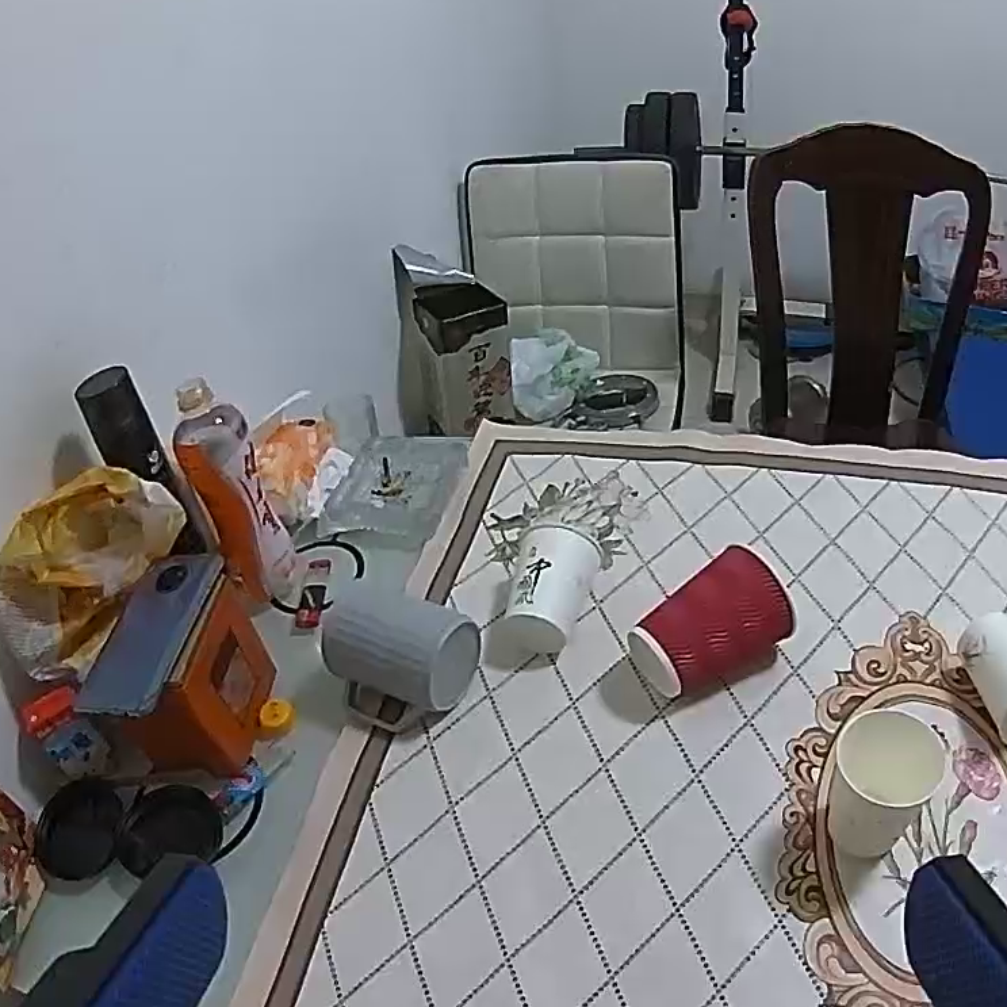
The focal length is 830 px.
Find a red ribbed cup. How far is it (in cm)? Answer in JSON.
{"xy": [715, 624], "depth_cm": 60.1}
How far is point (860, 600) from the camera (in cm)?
68.5
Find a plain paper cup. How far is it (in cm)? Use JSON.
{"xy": [887, 782], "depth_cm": 46.9}
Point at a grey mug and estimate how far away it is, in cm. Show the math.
Location: (404, 647)
Edge pixels: (320, 631), (468, 687)
Apparent span = √((468 − 320)² + (687 − 631)²) = 158 px
True span ≈ 12.2 cm
Depth = focal length × true span / apparent span = 830 × 12.2 / 158 = 64.1 cm
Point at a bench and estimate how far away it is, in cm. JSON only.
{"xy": [554, 918], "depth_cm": 51.7}
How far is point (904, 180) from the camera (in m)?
1.136
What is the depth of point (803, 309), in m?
2.373
